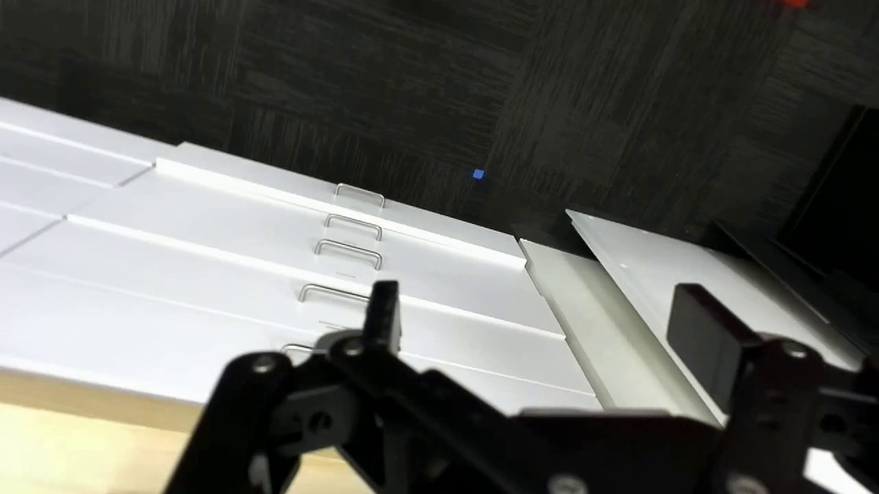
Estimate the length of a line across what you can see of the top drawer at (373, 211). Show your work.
True size: about 77.0 cm
Opposite edges: (162, 155), (520, 251)
Size in pixels = sqrt((520 - 162)^2 + (251 - 155)^2) = 371 px
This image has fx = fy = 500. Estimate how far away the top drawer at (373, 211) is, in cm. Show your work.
Distance = focal length * true size / size in pixels = 500 * 77.0 / 371 = 103.8 cm
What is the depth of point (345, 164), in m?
1.257
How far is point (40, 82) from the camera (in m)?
1.131
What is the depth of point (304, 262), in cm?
79.9
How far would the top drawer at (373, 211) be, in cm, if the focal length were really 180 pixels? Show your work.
Distance = focal length * true size / size in pixels = 180 * 77.0 / 371 = 37.4 cm
